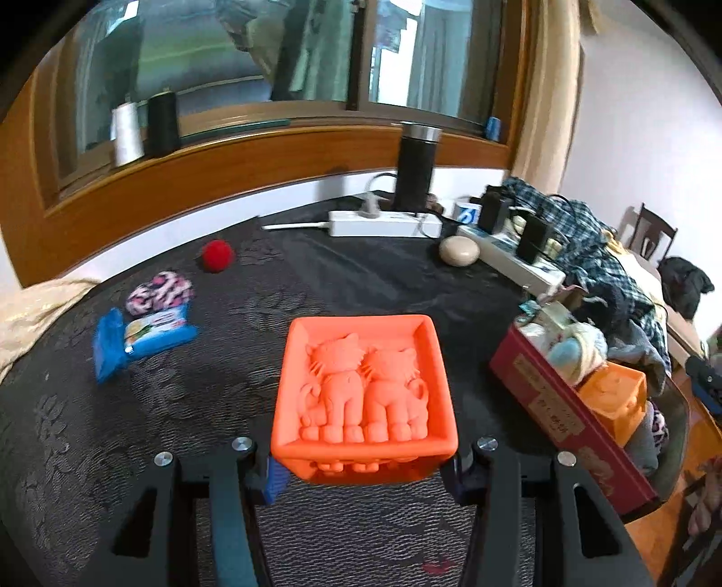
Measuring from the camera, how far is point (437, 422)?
0.244ft

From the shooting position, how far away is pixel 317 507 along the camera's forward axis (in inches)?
5.91

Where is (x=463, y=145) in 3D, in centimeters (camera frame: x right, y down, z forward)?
(31.8, -55.9, 73.1)

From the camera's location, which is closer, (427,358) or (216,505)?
(216,505)

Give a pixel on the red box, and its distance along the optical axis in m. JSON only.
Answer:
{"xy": [559, 419], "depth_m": 0.180}

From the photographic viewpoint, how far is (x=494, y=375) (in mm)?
245

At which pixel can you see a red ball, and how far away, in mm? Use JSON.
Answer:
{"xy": [217, 255], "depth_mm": 314}

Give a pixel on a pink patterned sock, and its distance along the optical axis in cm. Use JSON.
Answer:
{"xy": [160, 291], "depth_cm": 23.5}

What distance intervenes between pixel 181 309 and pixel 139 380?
8.8 centimetres

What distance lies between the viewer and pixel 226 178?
0.391m

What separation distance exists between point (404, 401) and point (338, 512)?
0.128 metres

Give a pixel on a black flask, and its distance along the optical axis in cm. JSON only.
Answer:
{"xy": [415, 171], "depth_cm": 41.9}

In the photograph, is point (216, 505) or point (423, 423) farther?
point (423, 423)

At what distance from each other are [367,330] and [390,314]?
8.02 inches

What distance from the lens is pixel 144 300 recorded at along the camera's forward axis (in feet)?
0.767

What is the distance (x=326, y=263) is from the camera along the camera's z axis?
364 mm

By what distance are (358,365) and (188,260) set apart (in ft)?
1.223

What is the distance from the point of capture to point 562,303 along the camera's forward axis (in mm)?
285

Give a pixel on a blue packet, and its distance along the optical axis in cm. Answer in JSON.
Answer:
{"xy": [144, 339], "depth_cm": 21.1}

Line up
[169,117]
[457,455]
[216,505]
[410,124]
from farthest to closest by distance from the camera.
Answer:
[410,124] > [169,117] > [457,455] > [216,505]

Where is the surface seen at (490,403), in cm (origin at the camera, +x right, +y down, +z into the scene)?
(11.2, 7.6, 22.1)

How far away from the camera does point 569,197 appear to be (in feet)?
5.833
